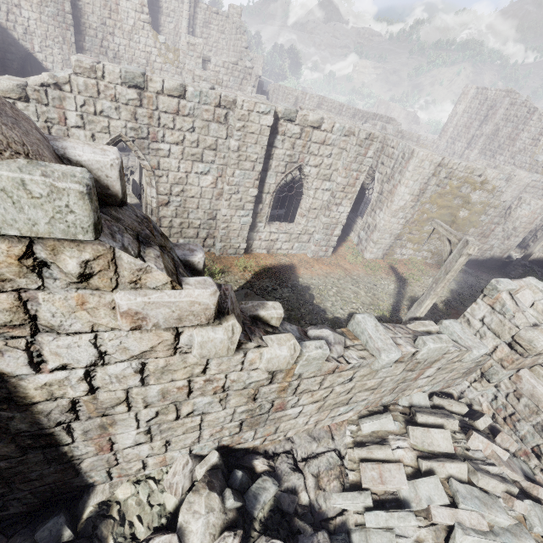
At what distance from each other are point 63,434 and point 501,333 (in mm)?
7439

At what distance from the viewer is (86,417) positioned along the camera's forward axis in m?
2.64

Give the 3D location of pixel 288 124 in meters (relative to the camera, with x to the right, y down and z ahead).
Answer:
(0.63, -5.61, 10.35)

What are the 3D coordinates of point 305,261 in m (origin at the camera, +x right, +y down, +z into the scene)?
(1.78, -0.51, 14.09)

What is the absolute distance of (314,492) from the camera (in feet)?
14.2

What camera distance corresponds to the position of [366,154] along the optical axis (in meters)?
11.8

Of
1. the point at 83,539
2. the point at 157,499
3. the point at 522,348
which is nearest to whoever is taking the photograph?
the point at 83,539

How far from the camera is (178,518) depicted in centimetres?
320

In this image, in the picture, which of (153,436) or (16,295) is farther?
(153,436)

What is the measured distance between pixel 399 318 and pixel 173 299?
1159 centimetres

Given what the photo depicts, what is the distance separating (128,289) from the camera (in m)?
1.94

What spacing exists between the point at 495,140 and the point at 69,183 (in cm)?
3889

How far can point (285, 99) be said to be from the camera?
99.0 ft

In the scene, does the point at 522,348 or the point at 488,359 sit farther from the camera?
the point at 488,359

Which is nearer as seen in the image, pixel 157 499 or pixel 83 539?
pixel 83 539

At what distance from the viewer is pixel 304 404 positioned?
167 inches

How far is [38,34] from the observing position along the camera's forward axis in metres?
20.1

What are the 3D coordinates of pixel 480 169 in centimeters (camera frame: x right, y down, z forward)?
(1092, -534, 1418)

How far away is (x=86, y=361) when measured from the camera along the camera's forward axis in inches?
86.8

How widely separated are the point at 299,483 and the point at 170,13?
4002 cm

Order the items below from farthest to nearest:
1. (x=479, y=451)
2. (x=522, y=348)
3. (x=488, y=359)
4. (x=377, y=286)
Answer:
(x=377, y=286) → (x=488, y=359) → (x=522, y=348) → (x=479, y=451)

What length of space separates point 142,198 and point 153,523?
10615mm

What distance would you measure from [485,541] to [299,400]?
10.0 ft
